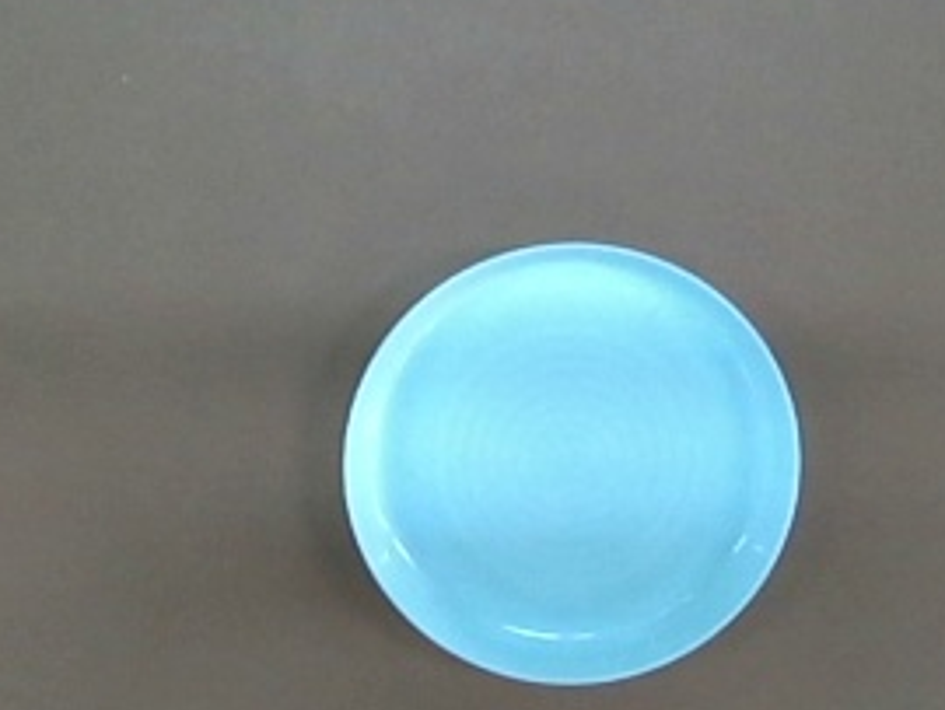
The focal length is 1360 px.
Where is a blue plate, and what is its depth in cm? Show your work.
Location: (572, 452)
Edge pixels: (344, 465), (796, 465)
Size in pixels = 796 - 344 = 452 px
Actual size ≈ 18.4 cm
Depth = focal length · actual size / size in pixels = 1360 · 18.4 / 452 = 55.4 cm
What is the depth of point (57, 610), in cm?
57.7
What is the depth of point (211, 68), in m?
0.537
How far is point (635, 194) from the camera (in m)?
0.548
